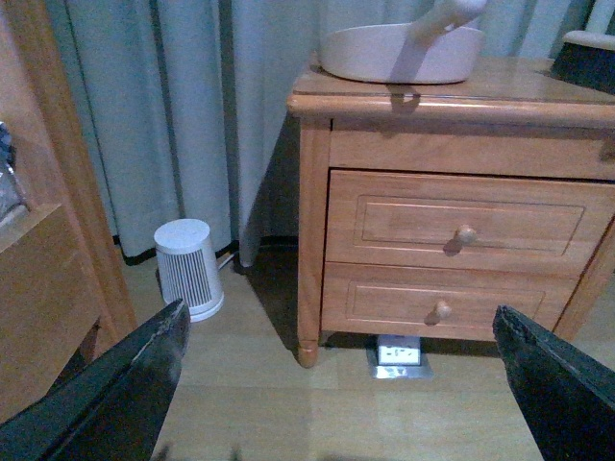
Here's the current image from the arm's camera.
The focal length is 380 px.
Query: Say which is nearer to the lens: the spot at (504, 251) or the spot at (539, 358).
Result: The spot at (539, 358) is closest.
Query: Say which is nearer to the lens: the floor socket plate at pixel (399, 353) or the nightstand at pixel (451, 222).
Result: The nightstand is closest.
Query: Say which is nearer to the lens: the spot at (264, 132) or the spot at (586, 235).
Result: The spot at (586, 235) is closest.
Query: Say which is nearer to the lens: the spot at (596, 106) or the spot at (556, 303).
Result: The spot at (596, 106) is closest.
